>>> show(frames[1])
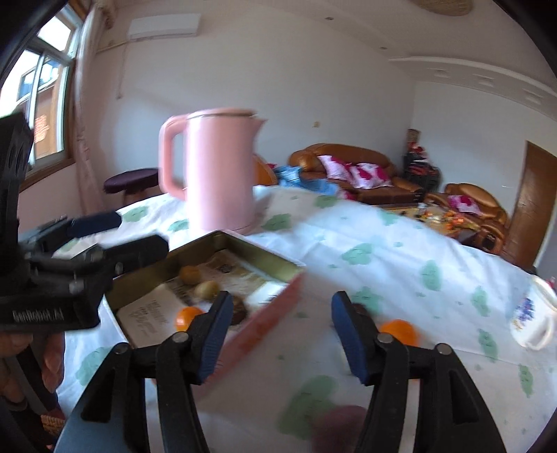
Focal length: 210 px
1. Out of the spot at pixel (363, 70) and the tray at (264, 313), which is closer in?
the tray at (264, 313)
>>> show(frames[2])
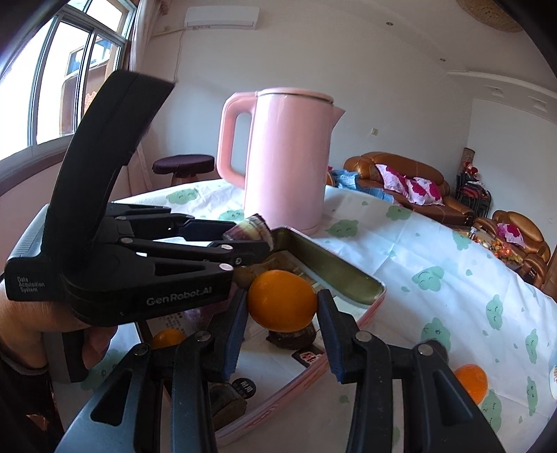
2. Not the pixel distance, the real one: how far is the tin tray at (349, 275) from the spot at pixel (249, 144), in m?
0.25 m
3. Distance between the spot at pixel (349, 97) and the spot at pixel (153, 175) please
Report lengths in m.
2.50 m
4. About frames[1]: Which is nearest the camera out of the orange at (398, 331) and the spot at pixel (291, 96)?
the orange at (398, 331)
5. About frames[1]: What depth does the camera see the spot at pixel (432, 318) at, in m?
0.23 m
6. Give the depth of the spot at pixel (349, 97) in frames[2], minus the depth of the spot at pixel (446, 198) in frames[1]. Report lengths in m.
-0.44 m
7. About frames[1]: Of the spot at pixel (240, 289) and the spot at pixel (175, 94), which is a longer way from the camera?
the spot at pixel (175, 94)
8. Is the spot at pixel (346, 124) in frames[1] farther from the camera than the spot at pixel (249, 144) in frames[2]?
yes
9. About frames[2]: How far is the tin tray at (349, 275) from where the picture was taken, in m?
0.22 m
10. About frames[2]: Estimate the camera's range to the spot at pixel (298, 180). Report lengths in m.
0.30 m
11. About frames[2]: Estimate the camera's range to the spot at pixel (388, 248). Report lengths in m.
0.33 m
